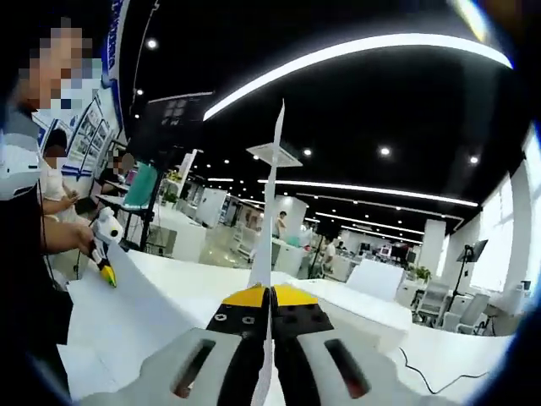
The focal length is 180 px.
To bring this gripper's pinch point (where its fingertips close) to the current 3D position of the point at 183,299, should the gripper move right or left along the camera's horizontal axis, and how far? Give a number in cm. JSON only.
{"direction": "left", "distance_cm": 27.0}

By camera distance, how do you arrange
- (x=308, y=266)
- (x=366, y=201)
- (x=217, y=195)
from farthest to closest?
(x=366, y=201)
(x=308, y=266)
(x=217, y=195)

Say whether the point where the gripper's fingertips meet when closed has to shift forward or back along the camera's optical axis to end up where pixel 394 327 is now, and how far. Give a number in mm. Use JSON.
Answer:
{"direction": "forward", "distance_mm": 139}

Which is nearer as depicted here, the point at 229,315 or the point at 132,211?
the point at 229,315

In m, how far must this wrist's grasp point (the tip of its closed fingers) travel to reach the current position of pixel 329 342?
0.080

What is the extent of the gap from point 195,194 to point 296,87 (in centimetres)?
451.4

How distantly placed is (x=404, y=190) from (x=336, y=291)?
155.28 inches

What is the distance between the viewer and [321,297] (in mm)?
445

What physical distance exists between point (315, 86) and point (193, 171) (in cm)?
507.1

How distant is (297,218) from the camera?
5.935m

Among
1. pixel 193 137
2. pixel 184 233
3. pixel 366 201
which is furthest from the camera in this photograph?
pixel 366 201

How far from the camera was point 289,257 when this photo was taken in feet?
12.228

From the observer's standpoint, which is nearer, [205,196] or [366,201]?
[205,196]

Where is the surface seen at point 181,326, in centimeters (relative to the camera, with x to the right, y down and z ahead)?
(-20.8, 28.6, 31.1)

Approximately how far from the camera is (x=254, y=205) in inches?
221.59

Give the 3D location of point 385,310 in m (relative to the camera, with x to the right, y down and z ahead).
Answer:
(0.356, 0.321, 0.386)

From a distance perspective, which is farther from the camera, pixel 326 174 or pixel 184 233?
pixel 326 174

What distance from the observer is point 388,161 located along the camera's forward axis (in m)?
2.748

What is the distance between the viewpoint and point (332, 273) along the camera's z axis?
169.68 inches

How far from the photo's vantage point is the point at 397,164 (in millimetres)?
2696

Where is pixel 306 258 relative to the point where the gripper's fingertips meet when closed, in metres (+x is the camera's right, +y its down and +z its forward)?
(0.902, 1.240, 4.066)

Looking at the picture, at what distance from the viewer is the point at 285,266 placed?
3.734 meters

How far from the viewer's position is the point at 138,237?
5.180ft

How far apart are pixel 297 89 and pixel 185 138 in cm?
203.4

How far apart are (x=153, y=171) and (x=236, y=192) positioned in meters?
4.992

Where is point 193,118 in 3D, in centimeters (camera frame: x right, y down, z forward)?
(-39.2, -44.8, 78.0)

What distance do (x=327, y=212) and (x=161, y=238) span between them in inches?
203.55
